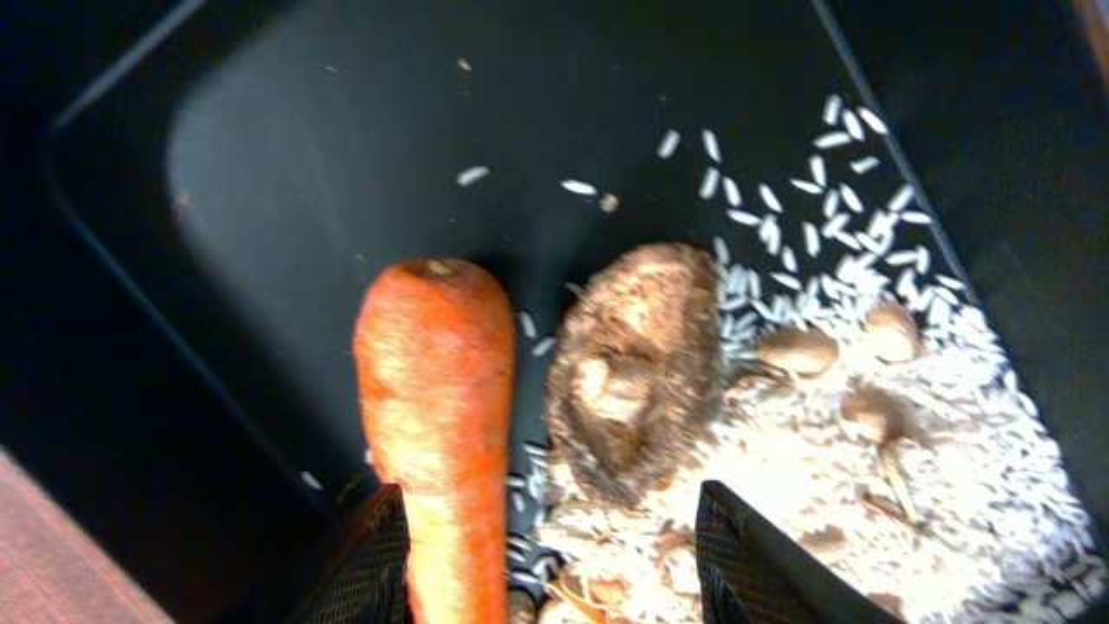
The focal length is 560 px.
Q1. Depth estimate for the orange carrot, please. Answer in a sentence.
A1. The camera sees the orange carrot at a depth of 10.7 centimeters.

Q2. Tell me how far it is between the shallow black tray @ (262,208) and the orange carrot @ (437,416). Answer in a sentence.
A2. The segment joining the shallow black tray and the orange carrot has a length of 6.9 centimeters.

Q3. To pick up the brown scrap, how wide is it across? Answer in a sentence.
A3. To grasp the brown scrap, the gripper must open about 3.6 centimeters.

